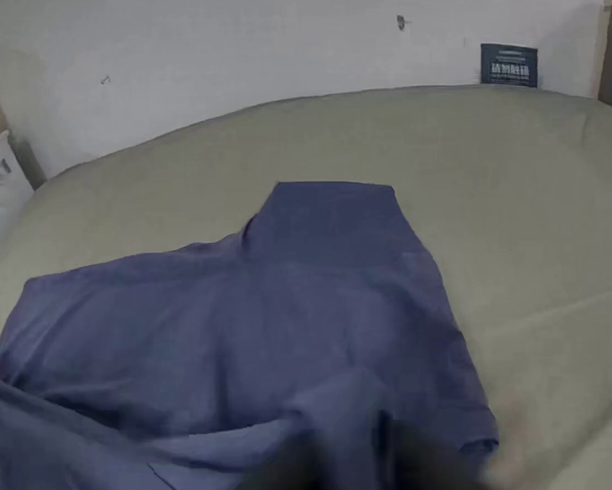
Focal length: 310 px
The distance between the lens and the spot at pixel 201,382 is 20.2 centimeters.
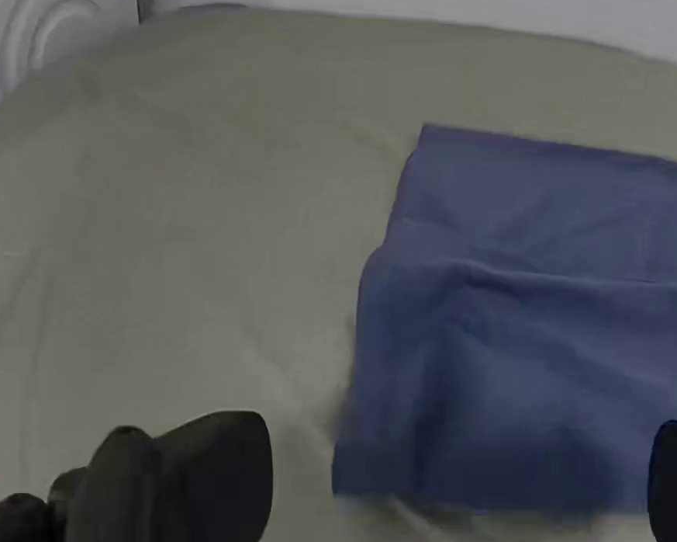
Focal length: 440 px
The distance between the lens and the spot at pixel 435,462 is 17.2 centimeters.
